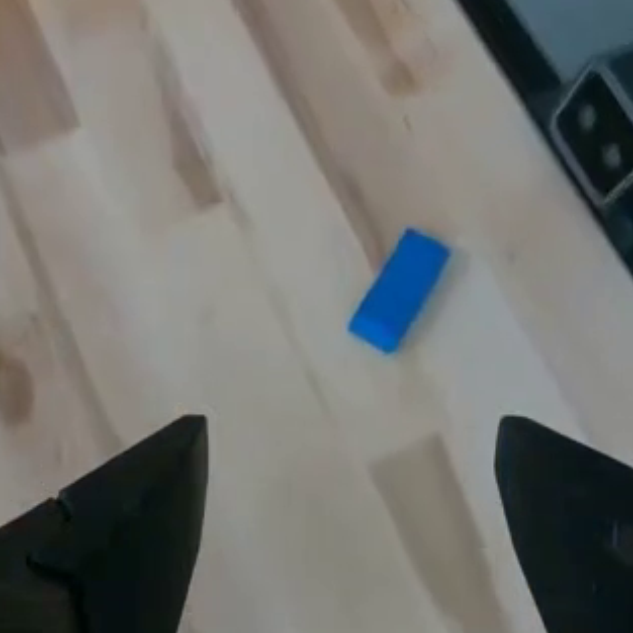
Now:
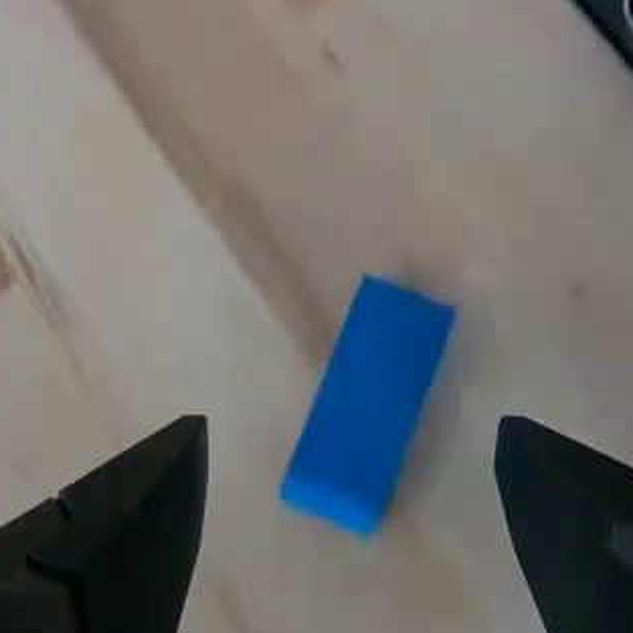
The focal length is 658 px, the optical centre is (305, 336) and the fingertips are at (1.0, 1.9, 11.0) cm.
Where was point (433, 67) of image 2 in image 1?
[458, 137]
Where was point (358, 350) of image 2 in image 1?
[399, 265]
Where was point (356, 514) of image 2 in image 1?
[387, 342]
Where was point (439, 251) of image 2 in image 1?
[447, 223]
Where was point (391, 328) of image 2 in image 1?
[419, 250]
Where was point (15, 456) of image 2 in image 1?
[207, 289]
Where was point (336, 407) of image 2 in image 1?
[382, 291]
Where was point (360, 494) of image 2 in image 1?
[393, 326]
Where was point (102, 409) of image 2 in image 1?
[258, 272]
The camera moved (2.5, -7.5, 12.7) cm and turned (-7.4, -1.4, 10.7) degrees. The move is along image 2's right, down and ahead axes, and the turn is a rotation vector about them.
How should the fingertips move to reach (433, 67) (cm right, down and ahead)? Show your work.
Same point in image 1: (458, 137)
Lens distortion: small
Without the rotation = (458, 137) rotated by (7.4, 1.4, -10.7) degrees = (433, 10)
Parallax in y = 10 - 67 = -57 px
Pixels from centre = 10 - 336 = -326 px
Depth = (focal length · move down - pixels from centre · move ahead) / parallax = (658 · (-7.5) - (-326) · 12.7) / (-57) = (-4935 - (-4140.2)) / (-57) = -794.8 / (-57) = 13.9 cm
Right of the camera = (x - centre x) · depth / focal length = (433 - 305) · 13.9 / 658 = 2.7 cm
Down from the camera = (y - centre y) · depth / focal length = (67 - 336) · 13.9 / 658 = -5.7 cm
Offset = (right, down, depth) - fingertips = (2.7, -5.7, 13.9) - (1.0, 1.9, 11.0) = (1.7, -7.6, 2.9) cm
Between the fingers? no
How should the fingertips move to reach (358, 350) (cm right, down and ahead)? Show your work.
Same point in image 1: (399, 265)
Lens distortion: small
Without the rotation = (399, 265) rotated by (7.4, 1.4, -10.7) degrees = (395, 159)
Parallax in y = 159 - 350 = -191 px
Pixels from centre = 159 - 336 = -177 px
Depth = (focal length · move down - pixels from centre · move ahead) / parallax = (658 · (-7.5) - (-177) · 12.7) / (-191) = (-4935 - (-2247.9)) / (-191) = -2687.1 / (-191) = 14.1 cm
Right of the camera = (x - centre x) · depth / focal length = (358 - 305) · 14.1 / 658 = 1.1 cm
Down from the camera = (y - centre y) · depth / focal length = (350 - 336) · 14.1 / 658 = 0.3 cm
Offset = (right, down, depth) - fingertips = (1.1, 0.3, 14.1) - (1.0, 1.9, 11.0) = (0.1, -1.6, 3.1) cm
Between the fingers? no
